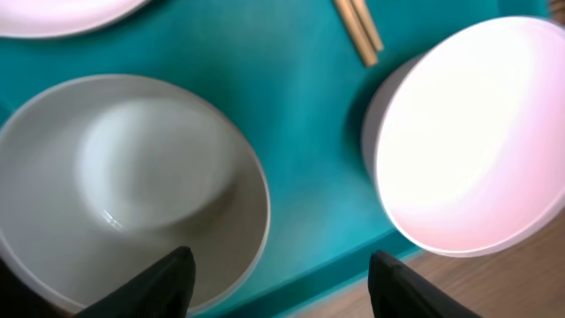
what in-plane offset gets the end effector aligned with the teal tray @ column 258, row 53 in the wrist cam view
It needs 1.4 centimetres to the left and 5.5 centimetres up.
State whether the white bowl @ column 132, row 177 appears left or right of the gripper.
My answer: left.
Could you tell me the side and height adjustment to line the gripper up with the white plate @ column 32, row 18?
Roughly 12.0 centimetres to the left and 7.3 centimetres up.
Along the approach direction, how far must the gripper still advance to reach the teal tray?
10.1 centimetres forward.
